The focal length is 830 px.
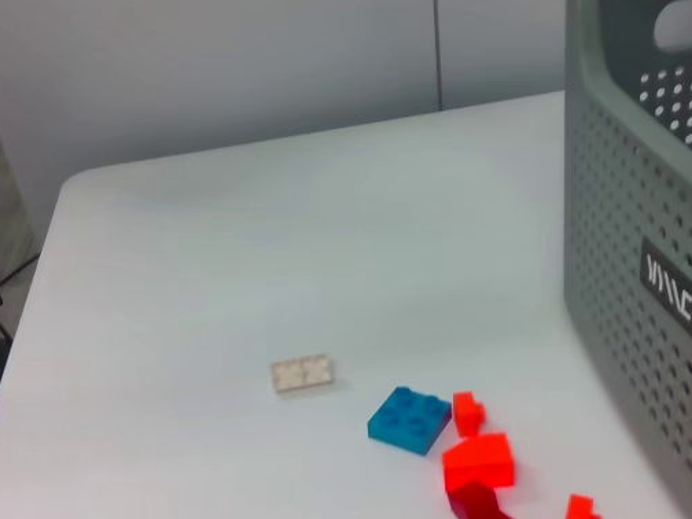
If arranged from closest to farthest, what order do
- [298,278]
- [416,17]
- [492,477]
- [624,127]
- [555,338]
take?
[624,127]
[492,477]
[555,338]
[298,278]
[416,17]

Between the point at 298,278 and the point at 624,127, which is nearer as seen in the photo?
the point at 624,127

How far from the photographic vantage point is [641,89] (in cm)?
45.2

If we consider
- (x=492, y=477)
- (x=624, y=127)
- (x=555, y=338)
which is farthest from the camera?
(x=555, y=338)

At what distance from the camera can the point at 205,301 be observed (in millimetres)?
535

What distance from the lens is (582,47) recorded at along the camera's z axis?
1.146 feet

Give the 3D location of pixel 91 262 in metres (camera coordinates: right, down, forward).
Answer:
(-0.180, 0.003, 0.596)

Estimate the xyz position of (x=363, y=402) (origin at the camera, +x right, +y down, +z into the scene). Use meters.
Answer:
(0.009, 0.075, 0.435)

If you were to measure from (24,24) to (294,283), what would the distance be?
13.94 inches

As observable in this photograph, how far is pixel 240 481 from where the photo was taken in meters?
0.399

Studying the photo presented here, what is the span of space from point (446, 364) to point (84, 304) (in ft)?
0.815

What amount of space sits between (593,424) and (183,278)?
289mm

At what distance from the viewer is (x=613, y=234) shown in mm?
366

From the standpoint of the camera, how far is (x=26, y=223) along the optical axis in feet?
7.195

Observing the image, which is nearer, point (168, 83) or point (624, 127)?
point (624, 127)

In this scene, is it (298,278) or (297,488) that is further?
(298,278)

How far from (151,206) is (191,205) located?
3.3 centimetres

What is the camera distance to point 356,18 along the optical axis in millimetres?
726

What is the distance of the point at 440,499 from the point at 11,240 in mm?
1956

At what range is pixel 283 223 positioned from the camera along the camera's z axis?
0.610 metres

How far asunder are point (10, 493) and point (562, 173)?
0.426 m

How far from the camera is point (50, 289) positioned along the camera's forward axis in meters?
0.571

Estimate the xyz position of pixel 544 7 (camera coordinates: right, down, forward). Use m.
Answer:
(0.176, -0.223, 0.741)
